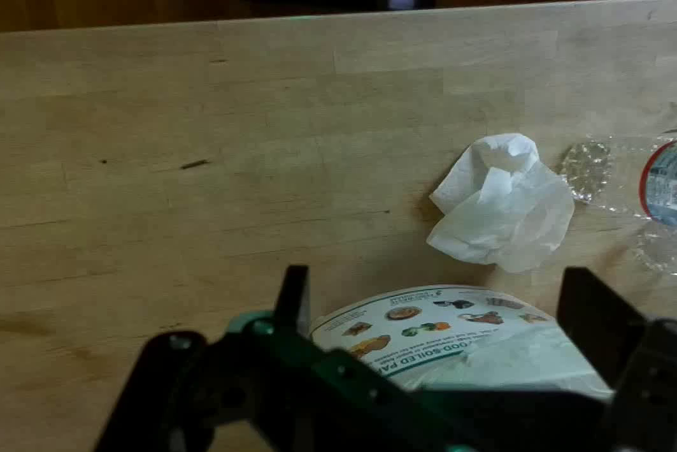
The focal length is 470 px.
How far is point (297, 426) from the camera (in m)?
0.098
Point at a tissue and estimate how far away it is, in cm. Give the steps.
Location: (504, 199)
Edge pixels: (451, 169), (555, 249)
Size in the image = √((555 − 451)² + (249 − 169)²) = 131 px
Physical size ≈ 11.2 cm
Depth = focal length × physical size ÷ size in the image = 470 × 11.2 ÷ 131 = 40.2 cm
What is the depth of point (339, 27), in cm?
36.2
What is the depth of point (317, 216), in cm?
39.4
